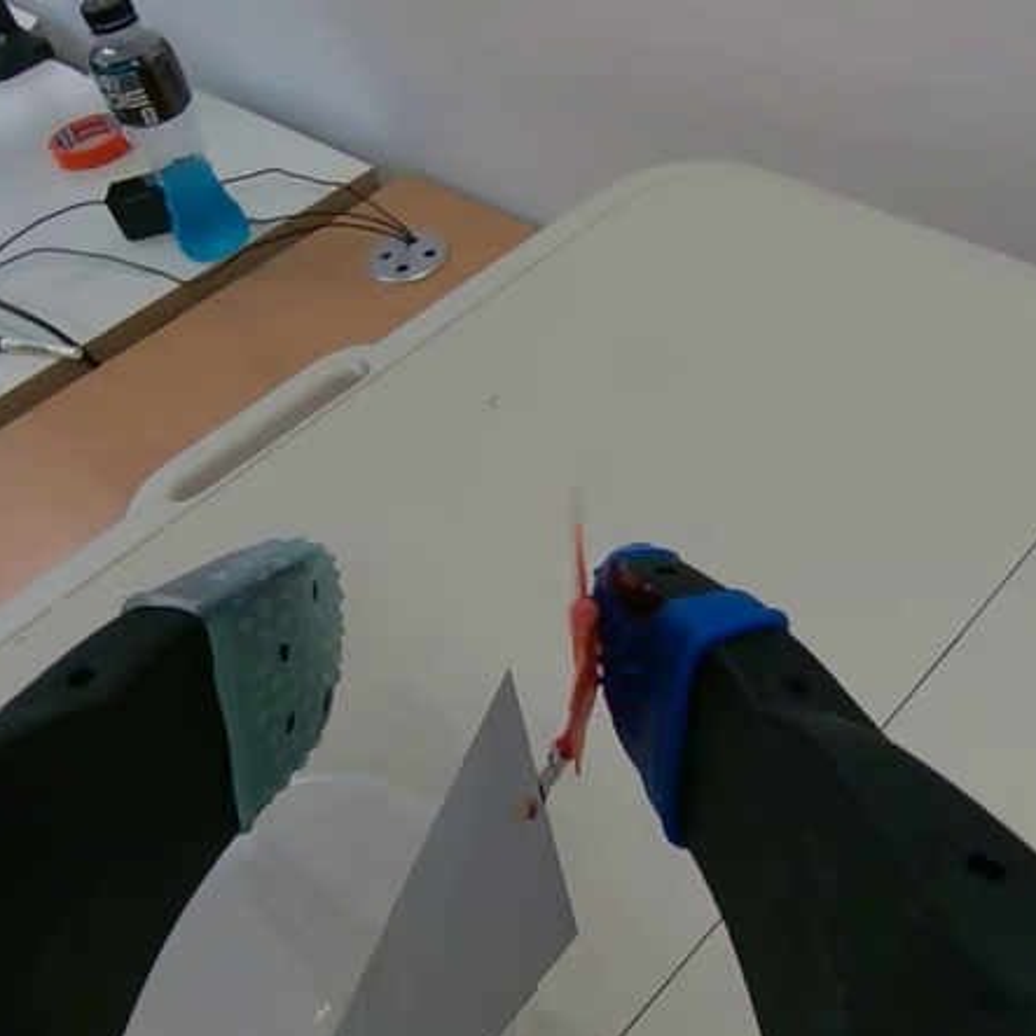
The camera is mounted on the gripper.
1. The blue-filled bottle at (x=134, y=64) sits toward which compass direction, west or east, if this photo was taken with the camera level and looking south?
East
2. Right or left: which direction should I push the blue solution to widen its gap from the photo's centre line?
Left
